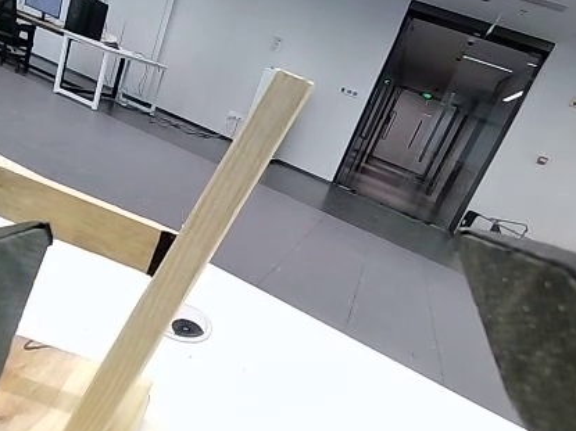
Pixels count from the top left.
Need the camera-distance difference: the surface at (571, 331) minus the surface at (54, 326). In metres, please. Approximately -0.24 meters.
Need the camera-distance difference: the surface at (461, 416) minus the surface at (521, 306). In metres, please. Approximately 0.35 meters.
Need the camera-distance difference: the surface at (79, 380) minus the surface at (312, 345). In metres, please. Approximately -0.18 meters.
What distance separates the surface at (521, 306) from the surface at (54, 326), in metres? Approximately 0.32 meters.
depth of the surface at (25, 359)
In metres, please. Approximately 0.24 meters.
